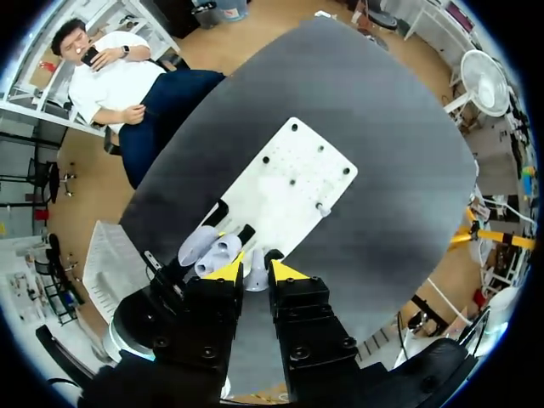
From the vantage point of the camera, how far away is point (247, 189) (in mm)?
319

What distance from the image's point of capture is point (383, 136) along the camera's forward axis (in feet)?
0.944

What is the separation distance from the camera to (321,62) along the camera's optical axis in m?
0.305

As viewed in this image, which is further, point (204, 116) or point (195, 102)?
point (195, 102)

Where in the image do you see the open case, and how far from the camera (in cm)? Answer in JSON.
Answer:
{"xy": [212, 250], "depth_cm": 15.0}

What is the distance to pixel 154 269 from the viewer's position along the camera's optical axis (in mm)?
175

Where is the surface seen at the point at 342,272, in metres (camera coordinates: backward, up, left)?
(-0.299, -0.142, -0.153)

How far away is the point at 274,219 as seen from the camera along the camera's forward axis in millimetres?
312

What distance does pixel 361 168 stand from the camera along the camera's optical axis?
0.970 feet

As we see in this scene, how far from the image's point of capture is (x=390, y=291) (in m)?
0.280

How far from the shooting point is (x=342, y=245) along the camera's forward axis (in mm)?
300

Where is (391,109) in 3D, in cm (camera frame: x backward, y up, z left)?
(-28.3, 19.6, -28.4)

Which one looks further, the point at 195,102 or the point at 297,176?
the point at 195,102

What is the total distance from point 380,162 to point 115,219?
193.8cm

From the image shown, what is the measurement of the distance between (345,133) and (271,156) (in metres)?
0.150

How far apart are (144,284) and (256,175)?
13.45 inches

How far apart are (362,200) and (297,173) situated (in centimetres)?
13.1

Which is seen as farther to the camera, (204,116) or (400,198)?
(204,116)

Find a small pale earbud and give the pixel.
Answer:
(255, 276)
